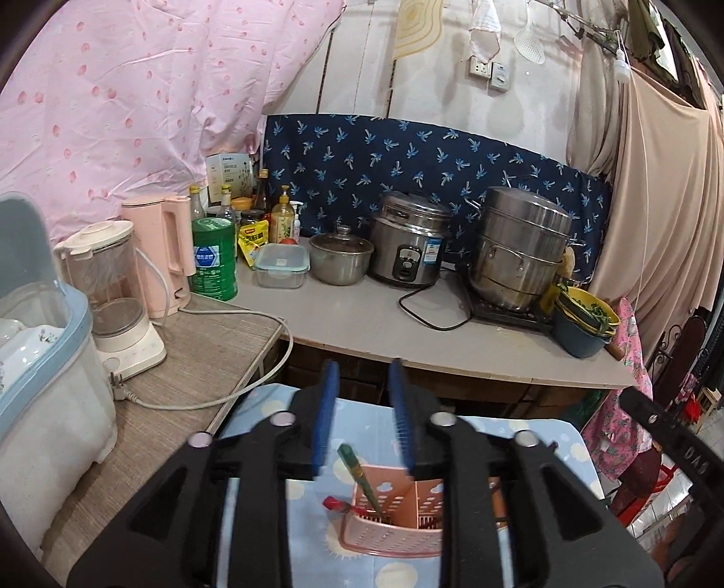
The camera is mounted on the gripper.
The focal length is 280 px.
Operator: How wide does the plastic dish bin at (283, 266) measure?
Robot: 0.144 meters
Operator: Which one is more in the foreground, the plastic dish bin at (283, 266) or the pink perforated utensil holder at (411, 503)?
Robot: the pink perforated utensil holder
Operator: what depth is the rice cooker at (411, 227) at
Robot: 0.746 meters
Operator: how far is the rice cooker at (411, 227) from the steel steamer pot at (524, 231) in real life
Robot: 0.309 meters
